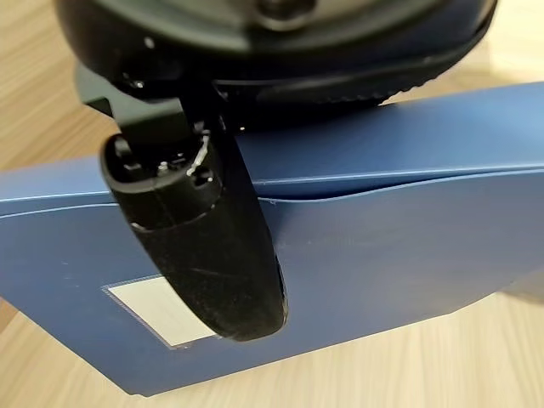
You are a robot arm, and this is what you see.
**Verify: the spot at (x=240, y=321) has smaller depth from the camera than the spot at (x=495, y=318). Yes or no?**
yes

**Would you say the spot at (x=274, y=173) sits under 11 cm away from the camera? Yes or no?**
yes

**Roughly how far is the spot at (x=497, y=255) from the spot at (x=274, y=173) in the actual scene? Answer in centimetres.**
12.4

